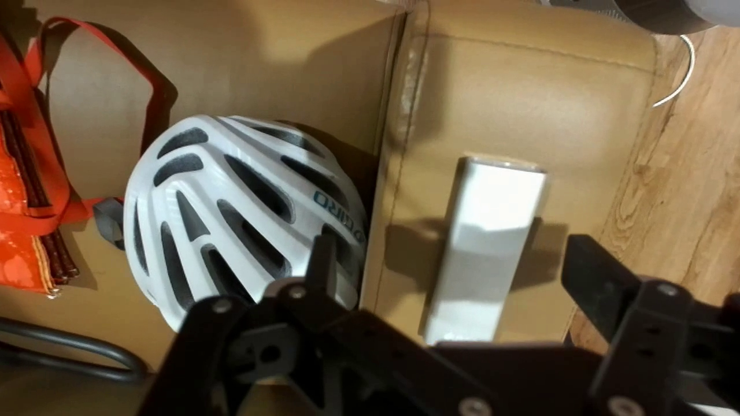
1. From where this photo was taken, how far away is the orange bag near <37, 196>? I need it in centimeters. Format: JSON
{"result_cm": 41.8}
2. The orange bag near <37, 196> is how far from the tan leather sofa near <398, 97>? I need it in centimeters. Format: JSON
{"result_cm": 42.1}
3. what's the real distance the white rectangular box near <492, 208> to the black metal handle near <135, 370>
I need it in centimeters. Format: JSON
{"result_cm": 57.5}
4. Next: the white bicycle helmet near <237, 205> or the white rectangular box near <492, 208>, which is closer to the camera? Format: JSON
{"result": "white rectangular box"}
